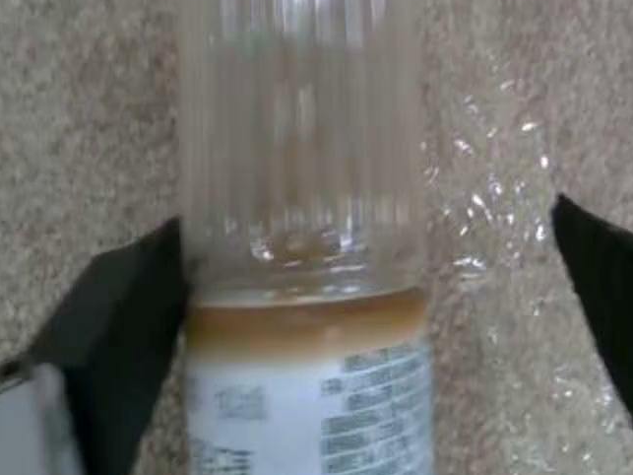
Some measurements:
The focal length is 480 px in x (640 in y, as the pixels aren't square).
Is pixel [462, 467] set back farther from the camera than pixel [37, 35]? yep
For this image, is pixel [410, 76] less than 400 mm away from the camera? yep
depth from camera for pixel [541, 50] Roughly 159 mm.
Say which is nearer to the lens: pixel [4, 79] or pixel [594, 20]. Pixel [4, 79].
